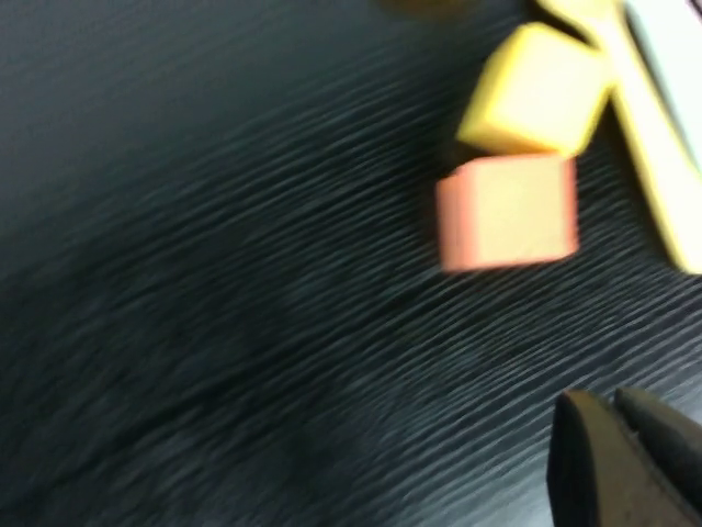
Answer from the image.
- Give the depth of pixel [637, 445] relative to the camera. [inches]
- 3.6 in.
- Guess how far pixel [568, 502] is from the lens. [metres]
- 0.103 m.
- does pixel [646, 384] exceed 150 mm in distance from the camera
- Yes.
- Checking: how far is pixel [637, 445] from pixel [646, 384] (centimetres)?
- 18.6 cm.
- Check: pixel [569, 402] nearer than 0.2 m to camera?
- Yes.
